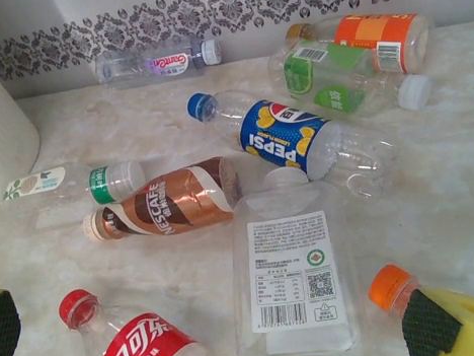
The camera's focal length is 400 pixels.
- Scanning the image like a line of Arabic text, which would you come to first, the blue-labelled bottle near (343, 153) or the white cap near (415, 88)?
1: the white cap 2: the blue-labelled bottle
- 1
- If the photo were rotated 180 degrees, would the blue-labelled bottle near (343, 153) be to the right or left of the white cap near (415, 88)?
1: left 2: right
- 2
- Which is less likely to get stuck when fed through a small hole, the blue-labelled bottle near (343, 153) or the white cap near (415, 88)?
1: the blue-labelled bottle 2: the white cap
- 2
- Would the white cap near (415, 88) slide through a gap that the blue-labelled bottle near (343, 153) only barely fits through?
1: no 2: yes
- 2
